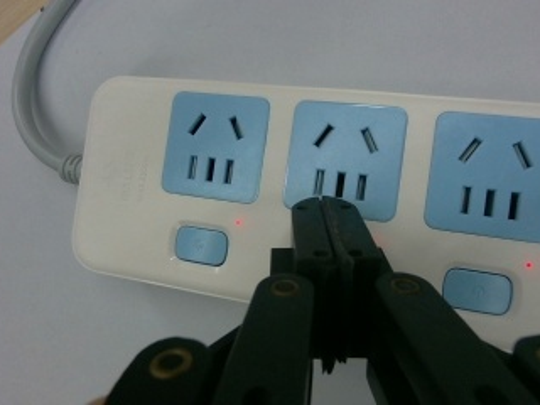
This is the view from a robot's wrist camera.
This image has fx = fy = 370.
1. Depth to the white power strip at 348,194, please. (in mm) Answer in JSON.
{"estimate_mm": 109}
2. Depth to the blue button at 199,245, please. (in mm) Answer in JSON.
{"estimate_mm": 118}
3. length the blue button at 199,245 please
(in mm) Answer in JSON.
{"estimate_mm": 18}
